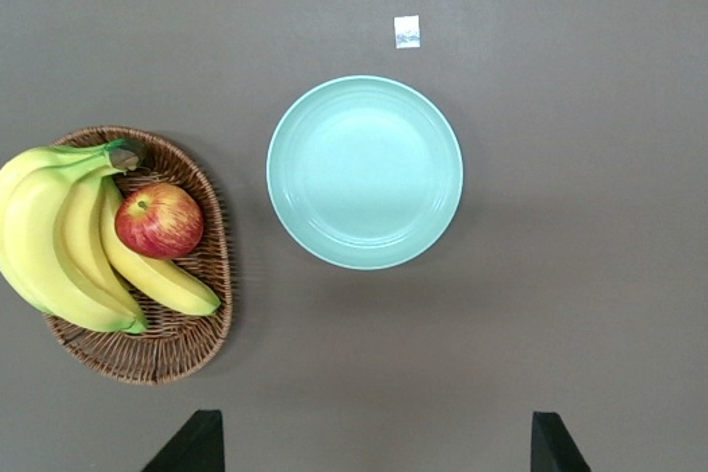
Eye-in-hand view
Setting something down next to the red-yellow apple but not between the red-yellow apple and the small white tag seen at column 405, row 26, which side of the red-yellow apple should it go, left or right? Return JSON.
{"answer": "left"}

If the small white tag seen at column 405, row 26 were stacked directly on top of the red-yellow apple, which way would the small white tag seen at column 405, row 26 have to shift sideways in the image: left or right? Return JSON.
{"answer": "left"}

